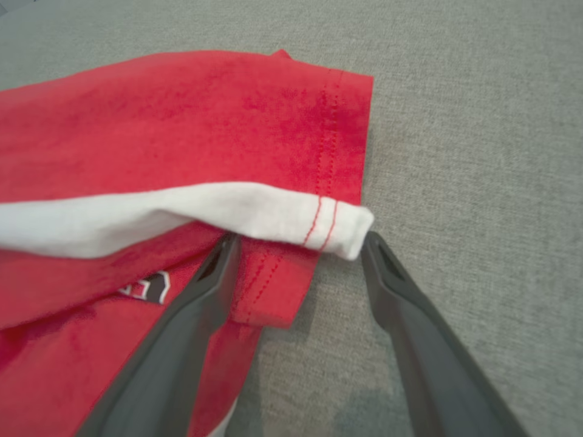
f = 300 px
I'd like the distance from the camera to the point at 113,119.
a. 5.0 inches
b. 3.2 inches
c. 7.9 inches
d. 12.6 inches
a

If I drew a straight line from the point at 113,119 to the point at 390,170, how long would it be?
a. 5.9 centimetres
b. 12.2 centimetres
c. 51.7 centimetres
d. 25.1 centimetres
b

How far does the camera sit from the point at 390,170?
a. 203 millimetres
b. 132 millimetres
b

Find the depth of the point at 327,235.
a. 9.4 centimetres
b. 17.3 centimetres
a

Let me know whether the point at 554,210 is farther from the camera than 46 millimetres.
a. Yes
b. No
a

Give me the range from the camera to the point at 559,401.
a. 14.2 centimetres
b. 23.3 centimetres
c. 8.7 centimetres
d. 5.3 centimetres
c

